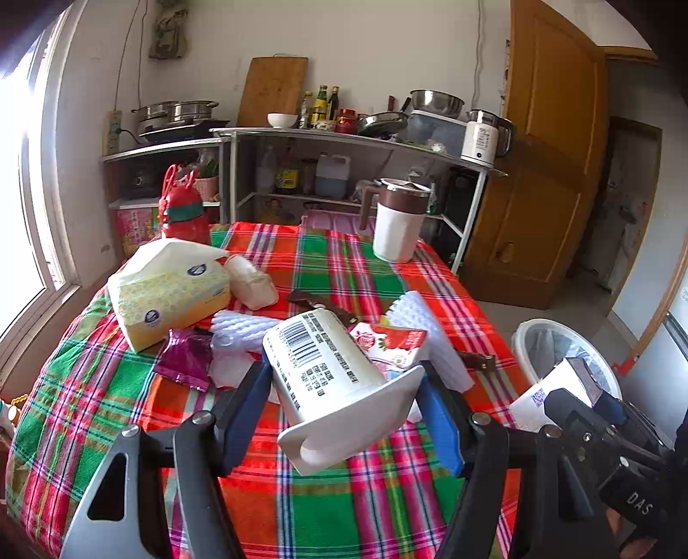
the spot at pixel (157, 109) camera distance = 84.8 cm
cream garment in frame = 0
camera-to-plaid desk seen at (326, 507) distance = 13.9 cm
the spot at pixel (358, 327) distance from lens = 25.5 cm
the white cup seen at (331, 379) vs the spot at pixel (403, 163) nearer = the white cup seen at (331, 379)
